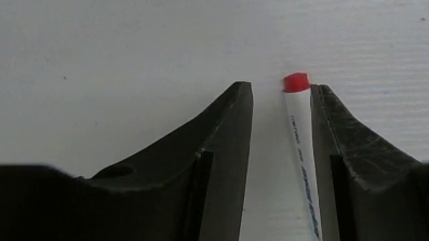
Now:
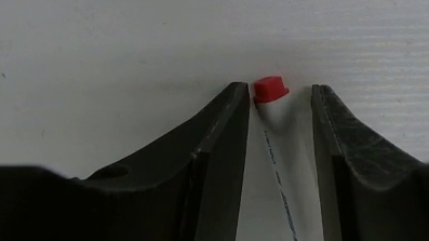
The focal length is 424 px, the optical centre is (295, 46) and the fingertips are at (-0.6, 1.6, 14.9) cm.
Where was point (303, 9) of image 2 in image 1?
[306, 20]
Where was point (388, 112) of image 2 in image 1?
[376, 103]
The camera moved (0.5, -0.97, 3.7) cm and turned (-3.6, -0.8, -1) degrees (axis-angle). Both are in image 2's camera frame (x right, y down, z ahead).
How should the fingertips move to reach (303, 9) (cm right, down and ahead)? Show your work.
Match in image 1: (306, 20)
Lens distortion: small, but the parallax is too slight for a reliable depth
Depth ≈ 14.8 cm
Right of the camera = (x − centre x) × depth ÷ focal length = (303 − 295) × 14.8 ÷ 424 = 0.3 cm
Down from the camera = (y − centre y) × depth ÷ focal length = (9 − 46) × 14.8 ÷ 424 = -1.3 cm
Offset = (right, down, depth) − fingertips = (0.3, -1.3, 14.8) − (-0.6, 1.6, 14.9) = (0.9, -2.9, -0.1) cm
Between the fingers? no
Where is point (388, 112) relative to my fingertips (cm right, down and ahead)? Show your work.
Match in image 1: (376, 103)
Lens distortion: small
Without the rotation = (376, 103) rotated by (3.6, 0.8, 1) degrees = (381, 78)
Shift in y = 78 − 112 = -34 px
Pixels from centre = 78 − 46 = 32 px
Depth = (focal length × move down − pixels from centre × move ahead) ÷ shift = (424 × (-0.97) − 32 × 3.7) ÷ (-34) = (-411.28 − 118.4) ÷ (-34) = -529.68 ÷ (-34) = 15.6 cm
Right of the camera = (x − centre x) × depth ÷ focal length = (388 − 295) × 15.6 ÷ 424 = 3.4 cm
Down from the camera = (y − centre y) × depth ÷ focal length = (112 − 46) × 15.6 ÷ 424 = 2.4 cm
Offset = (right, down, depth) − fingertips = (3.4, 2.4, 15.6) − (-0.6, 1.6, 14.9) = (4.0, 0.8, 0.7) cm
Between the fingers? maybe
